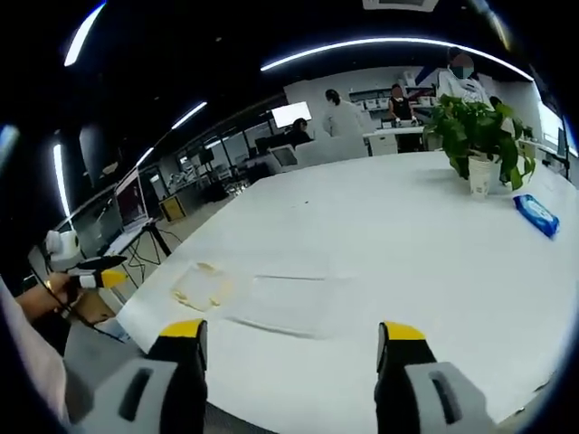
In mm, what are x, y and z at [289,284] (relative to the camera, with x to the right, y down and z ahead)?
(-2, 93, 327)

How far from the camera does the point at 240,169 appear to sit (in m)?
4.52

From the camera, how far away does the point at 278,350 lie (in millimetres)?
218

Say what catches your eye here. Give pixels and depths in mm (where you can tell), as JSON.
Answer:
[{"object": "potted plant", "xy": [477, 145]}, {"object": "blue packet", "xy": [536, 215]}, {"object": "container", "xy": [201, 287], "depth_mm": 393}, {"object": "clear lid", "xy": [294, 303]}]

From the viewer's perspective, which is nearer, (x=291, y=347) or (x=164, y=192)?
(x=291, y=347)

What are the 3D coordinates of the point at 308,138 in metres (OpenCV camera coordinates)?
(0.224, -1.155, 2.164)

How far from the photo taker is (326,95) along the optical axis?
6.300 ft

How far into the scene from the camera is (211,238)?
24.98 inches

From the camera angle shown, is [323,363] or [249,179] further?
[249,179]

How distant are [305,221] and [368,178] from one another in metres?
0.36

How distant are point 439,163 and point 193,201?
506.9 cm

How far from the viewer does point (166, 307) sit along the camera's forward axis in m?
0.36

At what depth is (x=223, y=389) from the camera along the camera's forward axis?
6.88 inches

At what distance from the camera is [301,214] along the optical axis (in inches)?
22.16

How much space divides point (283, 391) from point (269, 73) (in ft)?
16.51

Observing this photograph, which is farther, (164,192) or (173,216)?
(164,192)

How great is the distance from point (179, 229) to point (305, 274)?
160.33 inches

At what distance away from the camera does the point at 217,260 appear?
18.83 inches
